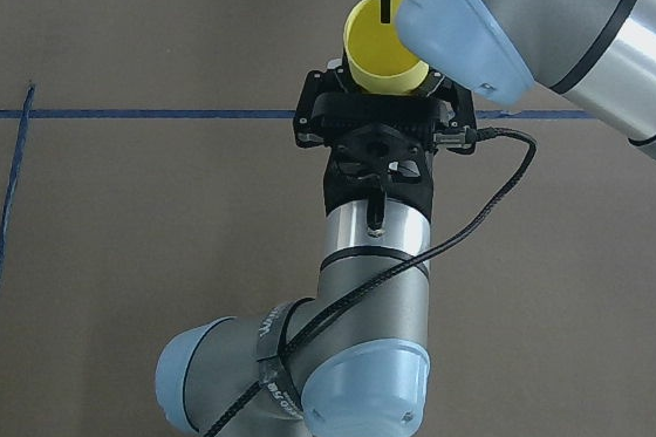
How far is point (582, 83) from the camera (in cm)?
38.7
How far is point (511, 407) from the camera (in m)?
0.789
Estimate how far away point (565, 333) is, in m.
0.816
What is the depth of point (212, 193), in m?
0.863
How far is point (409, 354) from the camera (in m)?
0.503
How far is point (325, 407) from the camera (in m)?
0.484
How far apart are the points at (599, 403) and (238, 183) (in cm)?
43.0
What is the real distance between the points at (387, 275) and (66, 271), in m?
0.454
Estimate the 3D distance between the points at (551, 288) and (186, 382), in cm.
40.5
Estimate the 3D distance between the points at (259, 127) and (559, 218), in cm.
33.7
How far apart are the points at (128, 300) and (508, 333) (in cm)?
38.2
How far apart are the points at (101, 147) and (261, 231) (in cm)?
20.3
